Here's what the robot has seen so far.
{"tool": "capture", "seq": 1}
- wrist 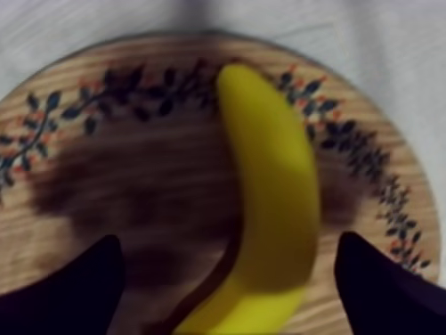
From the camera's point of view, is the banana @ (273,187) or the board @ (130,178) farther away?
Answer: It's the board.
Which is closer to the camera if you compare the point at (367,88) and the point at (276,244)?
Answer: The point at (276,244) is nearer.
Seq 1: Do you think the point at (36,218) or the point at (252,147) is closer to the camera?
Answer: Going with the point at (252,147).
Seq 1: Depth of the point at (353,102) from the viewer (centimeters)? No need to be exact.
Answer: Roughly 14 cm from the viewpoint.
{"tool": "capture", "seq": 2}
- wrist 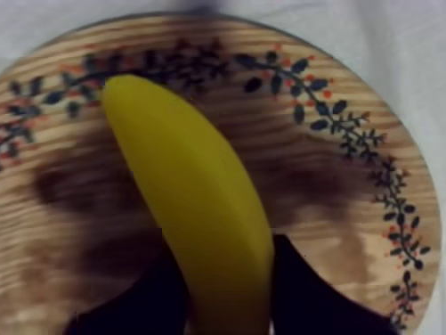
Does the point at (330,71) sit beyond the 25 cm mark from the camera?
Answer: No.
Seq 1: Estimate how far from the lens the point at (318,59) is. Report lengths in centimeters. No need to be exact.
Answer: It's 14 cm away.
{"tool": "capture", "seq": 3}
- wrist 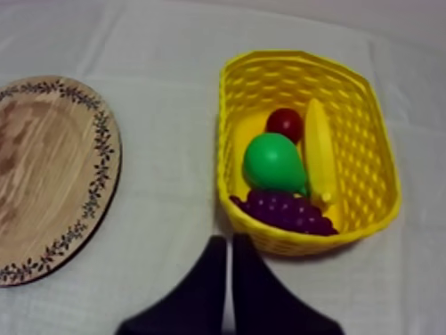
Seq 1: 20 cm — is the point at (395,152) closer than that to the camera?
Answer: Yes.
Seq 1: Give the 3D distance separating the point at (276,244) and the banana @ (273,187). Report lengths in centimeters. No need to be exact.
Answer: Estimated: 2 cm.
